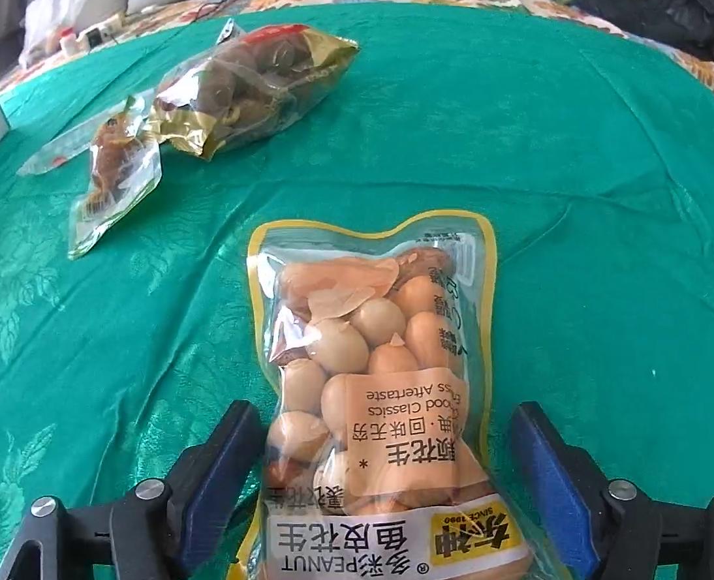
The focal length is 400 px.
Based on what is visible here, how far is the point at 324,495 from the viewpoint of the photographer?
86mm

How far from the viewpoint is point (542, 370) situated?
12.4 centimetres

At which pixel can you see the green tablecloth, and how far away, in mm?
(517, 145), 201 mm

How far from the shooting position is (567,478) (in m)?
0.07

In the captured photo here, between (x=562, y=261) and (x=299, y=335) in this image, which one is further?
(x=562, y=261)

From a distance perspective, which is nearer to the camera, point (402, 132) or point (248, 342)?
point (248, 342)

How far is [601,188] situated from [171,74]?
247 mm

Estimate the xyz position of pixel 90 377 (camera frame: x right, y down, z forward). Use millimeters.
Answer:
(-107, 33, 132)

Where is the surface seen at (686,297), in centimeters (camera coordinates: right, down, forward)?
(14.5, 0.2, 13.5)

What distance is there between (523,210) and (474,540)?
0.462 ft

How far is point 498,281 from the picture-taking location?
0.480ft

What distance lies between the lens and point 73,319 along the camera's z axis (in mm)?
150

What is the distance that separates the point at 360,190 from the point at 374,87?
0.373 ft

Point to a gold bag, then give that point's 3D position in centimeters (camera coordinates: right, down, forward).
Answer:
[255,79], at (-5.5, -11.2, 18.9)

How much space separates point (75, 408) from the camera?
124 mm

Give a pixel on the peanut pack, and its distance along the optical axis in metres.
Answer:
(379,399), 0.096 metres

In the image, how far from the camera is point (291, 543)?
0.263ft

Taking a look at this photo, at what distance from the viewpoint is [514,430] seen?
0.10 metres

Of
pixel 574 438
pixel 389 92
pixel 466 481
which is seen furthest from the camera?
pixel 389 92

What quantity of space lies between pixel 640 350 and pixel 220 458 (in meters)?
0.14
